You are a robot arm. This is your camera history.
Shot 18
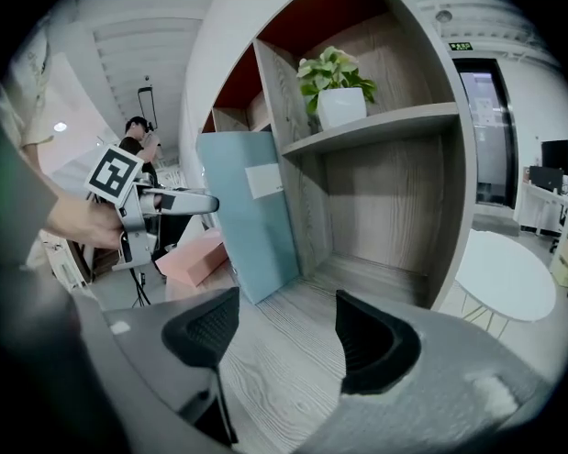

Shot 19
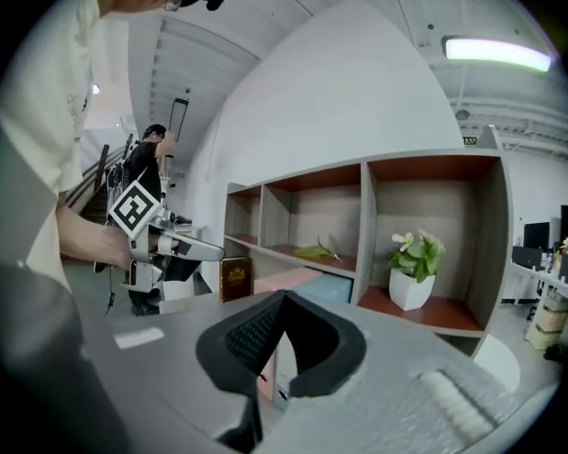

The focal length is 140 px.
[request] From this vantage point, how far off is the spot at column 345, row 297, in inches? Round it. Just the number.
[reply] 9
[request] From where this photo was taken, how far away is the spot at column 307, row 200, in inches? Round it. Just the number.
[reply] 19
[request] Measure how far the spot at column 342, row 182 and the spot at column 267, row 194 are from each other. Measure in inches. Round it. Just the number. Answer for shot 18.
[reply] 7
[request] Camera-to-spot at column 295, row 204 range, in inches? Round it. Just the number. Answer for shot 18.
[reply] 11
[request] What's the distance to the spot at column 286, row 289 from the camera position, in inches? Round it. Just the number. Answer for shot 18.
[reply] 11
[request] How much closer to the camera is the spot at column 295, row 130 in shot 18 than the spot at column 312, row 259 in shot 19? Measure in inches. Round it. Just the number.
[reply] 3
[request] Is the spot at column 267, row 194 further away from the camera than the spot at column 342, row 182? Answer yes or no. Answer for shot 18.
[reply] No.
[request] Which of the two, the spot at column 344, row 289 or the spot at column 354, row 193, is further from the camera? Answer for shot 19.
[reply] spot at column 354, row 193
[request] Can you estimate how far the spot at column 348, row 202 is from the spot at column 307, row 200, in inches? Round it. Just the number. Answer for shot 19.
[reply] 6
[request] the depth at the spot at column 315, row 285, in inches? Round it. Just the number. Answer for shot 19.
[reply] 9
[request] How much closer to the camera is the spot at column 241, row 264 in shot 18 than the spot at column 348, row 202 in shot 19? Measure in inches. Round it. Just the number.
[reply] 5
